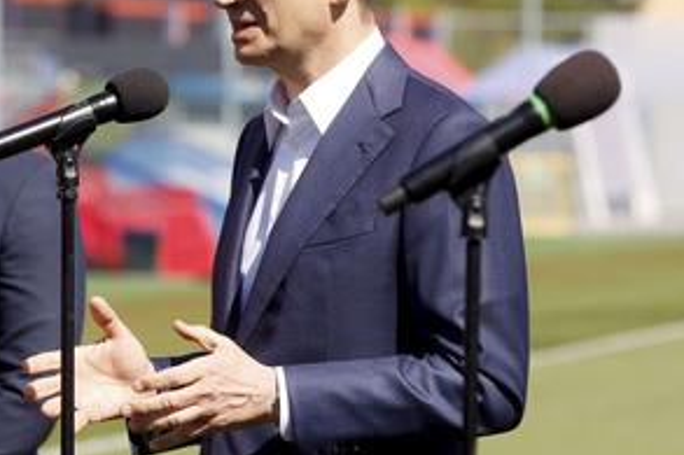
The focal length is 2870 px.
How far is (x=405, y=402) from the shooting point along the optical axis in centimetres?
450

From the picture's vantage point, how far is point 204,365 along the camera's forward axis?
4372mm

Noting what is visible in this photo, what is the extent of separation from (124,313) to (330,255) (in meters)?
18.1

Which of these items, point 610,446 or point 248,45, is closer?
point 248,45

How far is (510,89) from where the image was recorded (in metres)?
39.6

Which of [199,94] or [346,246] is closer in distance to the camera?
[346,246]

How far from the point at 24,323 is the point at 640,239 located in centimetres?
3092

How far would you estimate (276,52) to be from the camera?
186 inches

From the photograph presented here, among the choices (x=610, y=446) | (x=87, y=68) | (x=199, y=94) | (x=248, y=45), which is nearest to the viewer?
(x=248, y=45)

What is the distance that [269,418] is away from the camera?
4479 millimetres

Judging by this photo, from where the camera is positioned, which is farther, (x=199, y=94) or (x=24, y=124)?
(x=199, y=94)

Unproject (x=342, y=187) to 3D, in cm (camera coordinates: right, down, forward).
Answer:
(0, -6, 465)

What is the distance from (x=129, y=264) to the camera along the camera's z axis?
88.1 feet

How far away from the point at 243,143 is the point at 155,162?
2283cm

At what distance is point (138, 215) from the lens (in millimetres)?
27109

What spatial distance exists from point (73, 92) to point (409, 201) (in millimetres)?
29132

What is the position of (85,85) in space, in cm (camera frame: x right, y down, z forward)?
(-356, -198, 4001)

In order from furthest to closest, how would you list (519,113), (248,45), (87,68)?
(87,68)
(248,45)
(519,113)

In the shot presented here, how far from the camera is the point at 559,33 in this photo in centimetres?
7759

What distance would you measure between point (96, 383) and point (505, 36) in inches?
2420

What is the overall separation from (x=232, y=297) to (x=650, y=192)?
36.3m

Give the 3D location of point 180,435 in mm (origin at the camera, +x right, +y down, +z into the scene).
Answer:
(-249, 321, 4456)

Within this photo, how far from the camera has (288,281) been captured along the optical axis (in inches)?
183
